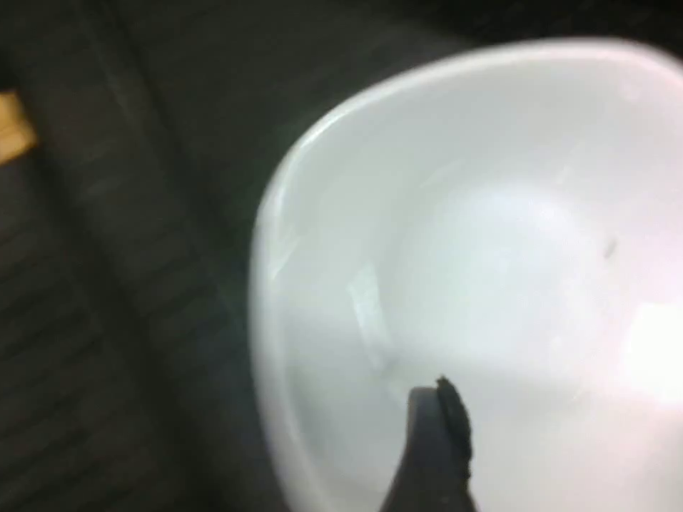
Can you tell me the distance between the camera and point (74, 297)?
0.671 ft

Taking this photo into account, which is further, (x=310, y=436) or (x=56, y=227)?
(x=56, y=227)

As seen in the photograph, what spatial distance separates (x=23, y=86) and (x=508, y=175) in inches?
6.12

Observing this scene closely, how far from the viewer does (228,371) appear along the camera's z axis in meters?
0.200

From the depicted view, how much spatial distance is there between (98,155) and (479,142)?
0.119m

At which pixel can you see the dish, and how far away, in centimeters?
[519,248], 19.2 centimeters

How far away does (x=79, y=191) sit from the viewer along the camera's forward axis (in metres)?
0.207

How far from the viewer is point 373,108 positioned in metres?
0.175

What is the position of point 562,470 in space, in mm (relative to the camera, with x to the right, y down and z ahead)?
(61, 59, 177)

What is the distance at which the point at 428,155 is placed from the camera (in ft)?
0.608

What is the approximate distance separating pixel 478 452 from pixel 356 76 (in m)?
0.120

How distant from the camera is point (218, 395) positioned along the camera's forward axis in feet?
0.654

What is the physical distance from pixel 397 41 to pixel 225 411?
12.7 cm

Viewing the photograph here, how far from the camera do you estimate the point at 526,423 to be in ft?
0.610

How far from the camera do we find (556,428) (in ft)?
0.601

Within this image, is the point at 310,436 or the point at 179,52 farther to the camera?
the point at 179,52

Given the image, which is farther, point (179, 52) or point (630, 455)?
point (179, 52)

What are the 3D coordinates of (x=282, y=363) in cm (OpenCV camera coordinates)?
(-1.5, 2.8, 16.9)
